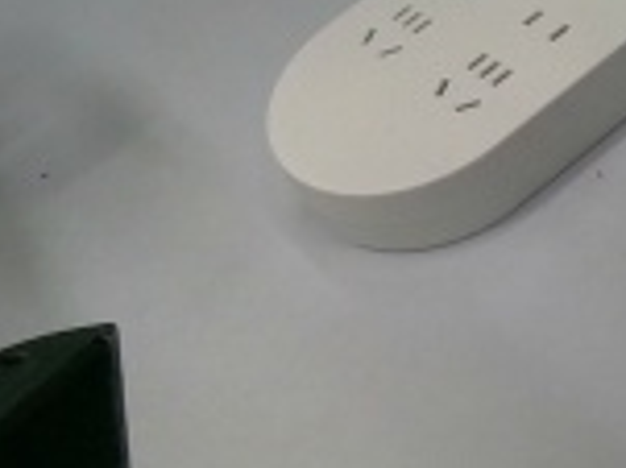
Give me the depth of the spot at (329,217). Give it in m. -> Close to 0.294m.
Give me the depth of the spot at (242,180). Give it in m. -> Close to 0.348m.
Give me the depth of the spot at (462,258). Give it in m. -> Close to 0.280m.
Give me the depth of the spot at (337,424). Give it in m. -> Close to 0.262m.
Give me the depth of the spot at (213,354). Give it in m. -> Close to 0.301m.
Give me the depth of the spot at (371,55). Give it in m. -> Close to 0.311m.
